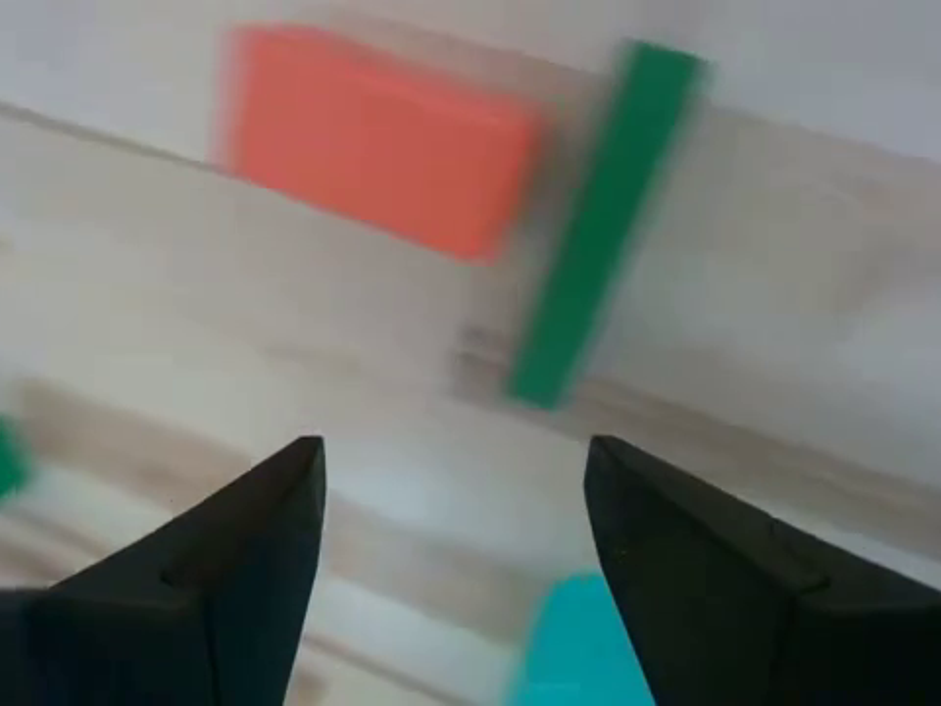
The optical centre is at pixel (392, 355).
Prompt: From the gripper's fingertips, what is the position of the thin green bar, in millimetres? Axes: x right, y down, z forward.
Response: (28, -44, 11)

